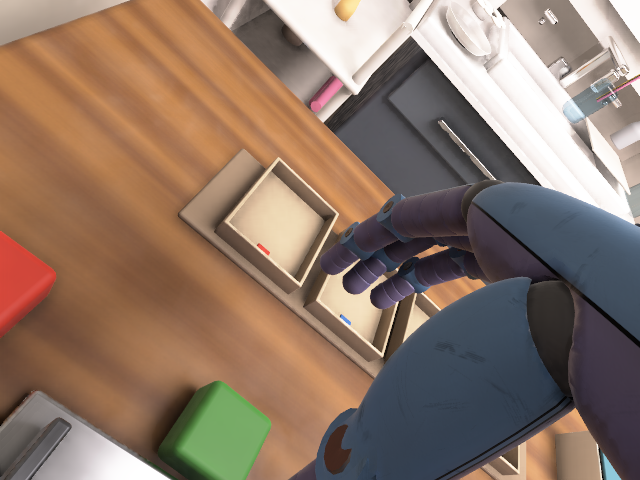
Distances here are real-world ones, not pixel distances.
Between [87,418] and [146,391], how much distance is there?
0.104ft

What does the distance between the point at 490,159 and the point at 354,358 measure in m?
1.03

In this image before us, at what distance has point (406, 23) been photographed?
772mm

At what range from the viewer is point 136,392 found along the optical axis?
0.780 ft

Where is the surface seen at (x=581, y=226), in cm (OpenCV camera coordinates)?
(5.4, -0.3, 8.7)

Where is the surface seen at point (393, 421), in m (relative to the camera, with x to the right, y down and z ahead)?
(0.016, 0.038, 0.089)

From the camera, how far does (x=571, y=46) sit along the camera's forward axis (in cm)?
156.3

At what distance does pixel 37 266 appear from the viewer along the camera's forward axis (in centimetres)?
20.8

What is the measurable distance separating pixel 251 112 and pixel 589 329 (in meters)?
0.38

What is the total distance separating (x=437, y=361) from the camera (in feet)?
0.28

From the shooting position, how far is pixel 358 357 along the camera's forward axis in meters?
0.34

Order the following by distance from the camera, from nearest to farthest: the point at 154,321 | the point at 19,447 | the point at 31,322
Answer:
the point at 19,447 < the point at 31,322 < the point at 154,321

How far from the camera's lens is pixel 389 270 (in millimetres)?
223

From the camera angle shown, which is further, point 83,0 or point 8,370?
point 83,0

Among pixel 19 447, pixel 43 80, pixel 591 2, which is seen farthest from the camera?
pixel 591 2

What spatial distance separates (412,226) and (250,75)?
326 mm

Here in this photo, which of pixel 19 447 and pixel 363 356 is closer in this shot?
pixel 19 447

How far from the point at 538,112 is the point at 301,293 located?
3.436 feet

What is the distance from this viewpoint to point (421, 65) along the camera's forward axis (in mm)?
1114

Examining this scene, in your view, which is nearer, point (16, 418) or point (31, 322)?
point (16, 418)

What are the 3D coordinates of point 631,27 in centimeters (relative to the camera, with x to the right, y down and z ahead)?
(98.0, -66.9, 132.9)

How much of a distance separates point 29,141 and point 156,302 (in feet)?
0.41

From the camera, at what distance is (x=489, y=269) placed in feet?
0.36
